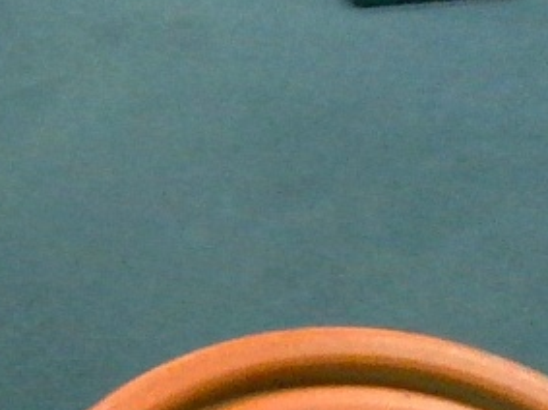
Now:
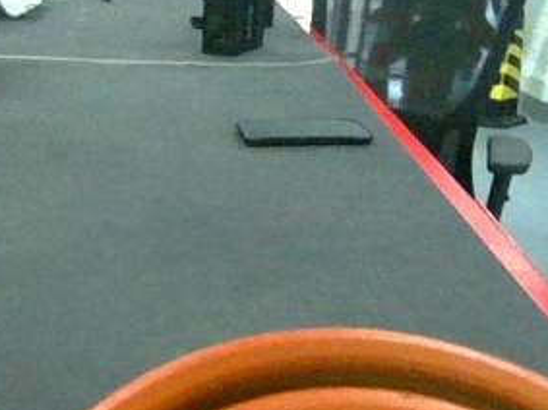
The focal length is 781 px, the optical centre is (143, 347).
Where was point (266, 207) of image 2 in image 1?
[404, 95]
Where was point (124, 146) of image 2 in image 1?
[195, 16]
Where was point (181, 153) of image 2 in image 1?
[270, 22]
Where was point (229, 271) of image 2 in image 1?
[379, 200]
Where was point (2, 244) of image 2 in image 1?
[56, 175]
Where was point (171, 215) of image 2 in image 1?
[277, 115]
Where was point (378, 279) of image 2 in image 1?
out of view
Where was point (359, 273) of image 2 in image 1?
out of view
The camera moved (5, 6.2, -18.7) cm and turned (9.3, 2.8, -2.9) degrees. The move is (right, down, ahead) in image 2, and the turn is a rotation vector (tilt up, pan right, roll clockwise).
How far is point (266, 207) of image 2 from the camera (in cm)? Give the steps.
Same point in image 1: (404, 95)
Lens distortion: small
Without the rotation = (404, 95) rotated by (-9.3, -2.8, 2.9) degrees = (362, 243)
Disparity in x = 362 − 266 = 96 px
Pixels from centre = 362 − 143 = 219 px
Depth = (focal length × move right − pixels from centre × move ahead) / disparity = (781 × 5 − 219 × (-18.7)) / 96 = (3905 − (-4095.3)) / 96 = 8000.3 / 96 = 83.3 cm
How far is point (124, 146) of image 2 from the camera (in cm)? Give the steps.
Same point in image 1: (195, 16)
Lens distortion: small
Without the rotation = (195, 16) rotated by (-9.3, -2.8, 2.9) degrees = (168, 160)
Disparity in x = 168 − 124 = 44 px
Pixels from centre = 168 − 143 = 25 px
Depth = (focal length × move right − pixels from centre × move ahead) / disparity = (781 × 5 − 25 × (-18.7)) / 44 = (3905 − (-467.5)) / 44 = 4372.5 / 44 = 99.4 cm
